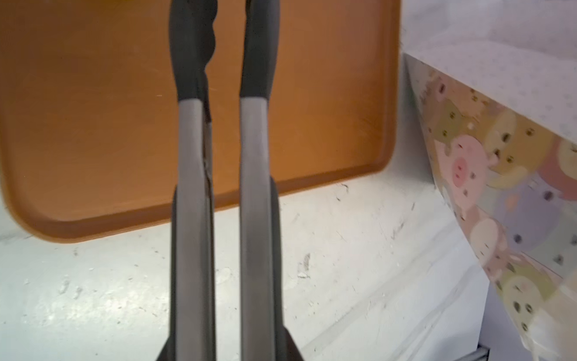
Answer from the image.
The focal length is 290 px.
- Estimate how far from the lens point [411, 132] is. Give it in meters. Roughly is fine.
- Somewhere near 0.44 m.
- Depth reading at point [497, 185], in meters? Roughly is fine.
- It's 0.29 m away.
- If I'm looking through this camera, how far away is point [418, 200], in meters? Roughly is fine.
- Close to 0.48 m.
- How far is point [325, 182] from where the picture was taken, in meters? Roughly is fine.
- Approximately 0.33 m.
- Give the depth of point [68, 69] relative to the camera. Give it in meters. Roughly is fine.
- I'd say 0.15 m.
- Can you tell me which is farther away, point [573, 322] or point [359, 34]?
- Point [359, 34] is farther.
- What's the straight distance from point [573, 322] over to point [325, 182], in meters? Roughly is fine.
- Looks like 0.20 m.
